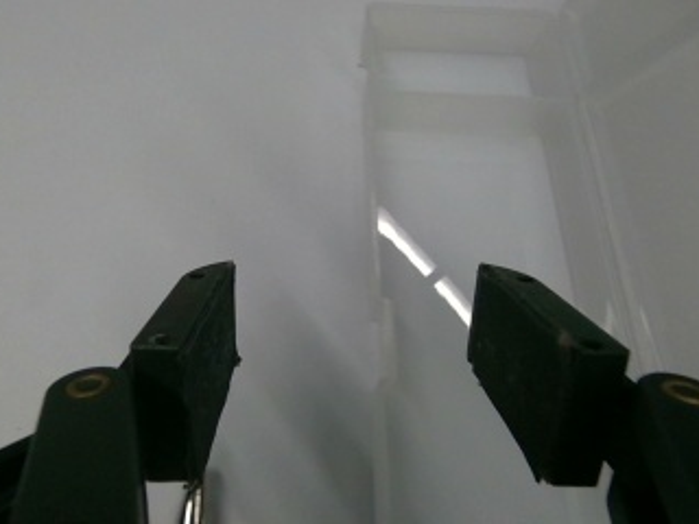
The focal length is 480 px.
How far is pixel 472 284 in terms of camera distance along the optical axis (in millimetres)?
158

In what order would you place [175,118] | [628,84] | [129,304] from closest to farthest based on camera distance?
1. [129,304]
2. [175,118]
3. [628,84]

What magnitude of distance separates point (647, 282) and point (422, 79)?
4.22 inches

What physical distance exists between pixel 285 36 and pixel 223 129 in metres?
0.052

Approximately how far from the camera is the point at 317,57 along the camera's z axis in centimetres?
18.6

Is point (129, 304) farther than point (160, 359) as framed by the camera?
Yes

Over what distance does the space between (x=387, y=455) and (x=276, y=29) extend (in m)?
0.164

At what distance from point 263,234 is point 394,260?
1.73 inches

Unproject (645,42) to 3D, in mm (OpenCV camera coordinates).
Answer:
(123, -92, 209)

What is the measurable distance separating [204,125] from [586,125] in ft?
0.473

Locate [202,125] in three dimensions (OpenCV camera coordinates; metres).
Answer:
(-0.054, -0.050, 0.168)

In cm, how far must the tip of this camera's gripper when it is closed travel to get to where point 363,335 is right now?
3.6

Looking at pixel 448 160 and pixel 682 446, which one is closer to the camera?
pixel 682 446

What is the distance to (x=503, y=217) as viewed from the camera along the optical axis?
16.8 centimetres

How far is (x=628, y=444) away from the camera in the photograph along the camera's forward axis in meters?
0.069

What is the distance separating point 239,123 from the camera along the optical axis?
17.0 centimetres

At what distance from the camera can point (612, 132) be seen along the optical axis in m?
0.189

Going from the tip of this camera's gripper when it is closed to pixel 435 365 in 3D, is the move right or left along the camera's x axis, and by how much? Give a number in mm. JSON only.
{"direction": "right", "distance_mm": 27}

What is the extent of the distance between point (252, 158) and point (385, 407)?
94 mm

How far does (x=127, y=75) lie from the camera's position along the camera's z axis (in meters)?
0.173

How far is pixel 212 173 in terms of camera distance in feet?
0.528

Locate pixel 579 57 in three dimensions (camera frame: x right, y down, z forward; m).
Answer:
(0.094, -0.084, 0.202)

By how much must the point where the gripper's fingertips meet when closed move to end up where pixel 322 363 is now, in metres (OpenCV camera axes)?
(-0.007, 0.022, 0.028)

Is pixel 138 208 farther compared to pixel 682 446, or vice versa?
pixel 138 208

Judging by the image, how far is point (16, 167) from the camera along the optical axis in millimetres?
153

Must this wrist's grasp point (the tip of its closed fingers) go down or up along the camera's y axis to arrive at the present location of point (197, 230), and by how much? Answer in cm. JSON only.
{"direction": "up", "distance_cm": 1.9}

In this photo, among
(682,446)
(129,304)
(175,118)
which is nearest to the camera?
(682,446)
